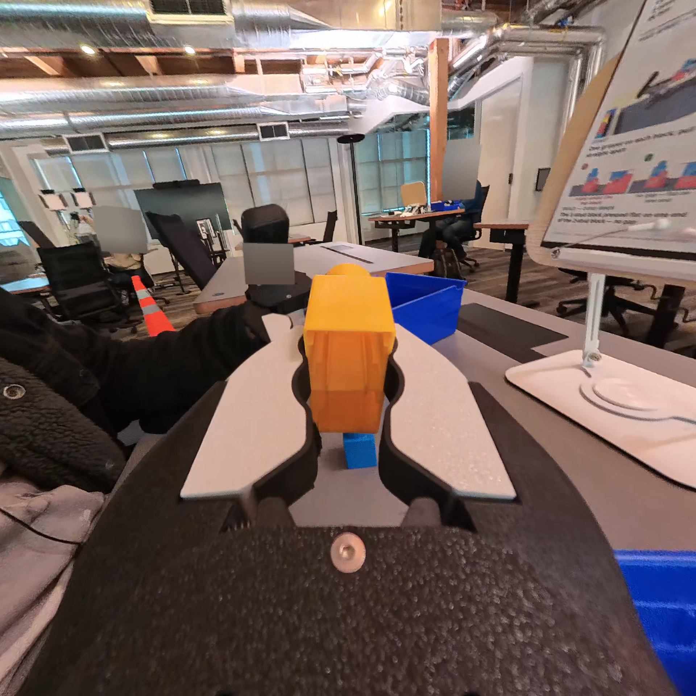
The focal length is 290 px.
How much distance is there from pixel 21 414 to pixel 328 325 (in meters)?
0.33

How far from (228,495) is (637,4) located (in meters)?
5.72

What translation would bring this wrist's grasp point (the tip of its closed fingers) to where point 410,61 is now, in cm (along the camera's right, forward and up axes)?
(81.3, 365.2, 371.7)

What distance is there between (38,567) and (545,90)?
618.2 cm

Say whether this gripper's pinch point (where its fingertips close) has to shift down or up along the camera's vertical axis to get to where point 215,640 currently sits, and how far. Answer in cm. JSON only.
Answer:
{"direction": "down", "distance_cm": 4.9}

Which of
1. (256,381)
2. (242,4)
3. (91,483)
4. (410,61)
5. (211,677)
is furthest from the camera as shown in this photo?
(410,61)

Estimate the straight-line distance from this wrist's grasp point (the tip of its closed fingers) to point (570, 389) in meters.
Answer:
0.37

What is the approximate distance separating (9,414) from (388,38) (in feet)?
15.12

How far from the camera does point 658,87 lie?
0.29m

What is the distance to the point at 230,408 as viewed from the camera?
3.27 inches

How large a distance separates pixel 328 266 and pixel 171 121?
5.75 m

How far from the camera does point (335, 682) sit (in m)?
0.04

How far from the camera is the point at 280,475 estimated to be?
6.7 centimetres

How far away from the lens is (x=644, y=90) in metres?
0.30

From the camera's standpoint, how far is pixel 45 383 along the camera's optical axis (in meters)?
0.30

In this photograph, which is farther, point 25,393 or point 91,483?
point 91,483

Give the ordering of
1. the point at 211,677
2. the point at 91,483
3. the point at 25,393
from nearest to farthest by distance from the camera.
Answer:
the point at 211,677, the point at 25,393, the point at 91,483

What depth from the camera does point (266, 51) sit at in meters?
3.89

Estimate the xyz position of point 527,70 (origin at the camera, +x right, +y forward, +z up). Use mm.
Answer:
(2453, 3988, 3784)

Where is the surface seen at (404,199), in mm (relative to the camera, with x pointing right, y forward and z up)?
(654, 3411, 1738)

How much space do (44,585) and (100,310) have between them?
360.1 centimetres

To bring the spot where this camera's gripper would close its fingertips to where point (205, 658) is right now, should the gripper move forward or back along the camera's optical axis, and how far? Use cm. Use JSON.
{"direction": "back", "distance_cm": 10.5}

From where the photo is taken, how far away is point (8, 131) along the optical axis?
4.15 m

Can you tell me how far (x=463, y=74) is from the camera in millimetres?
4069

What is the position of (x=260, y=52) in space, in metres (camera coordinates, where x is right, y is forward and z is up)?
(-1.171, 3.905, 3.948)

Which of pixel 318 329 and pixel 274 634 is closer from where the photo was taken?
pixel 274 634

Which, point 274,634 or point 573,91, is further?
point 573,91
